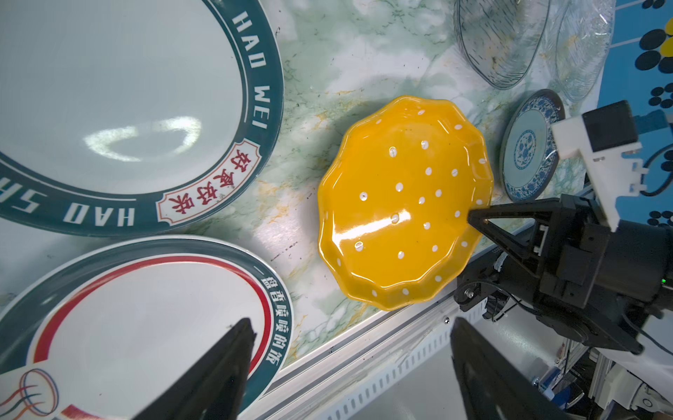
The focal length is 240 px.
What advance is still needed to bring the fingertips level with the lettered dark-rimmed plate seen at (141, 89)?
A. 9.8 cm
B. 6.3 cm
A
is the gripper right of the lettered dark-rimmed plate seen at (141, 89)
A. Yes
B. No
A
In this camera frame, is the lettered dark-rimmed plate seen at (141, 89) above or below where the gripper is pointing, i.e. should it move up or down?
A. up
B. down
A
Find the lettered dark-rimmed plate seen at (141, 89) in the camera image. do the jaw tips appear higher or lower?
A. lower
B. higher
A
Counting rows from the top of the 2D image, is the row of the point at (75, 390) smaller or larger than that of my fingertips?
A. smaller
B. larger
B
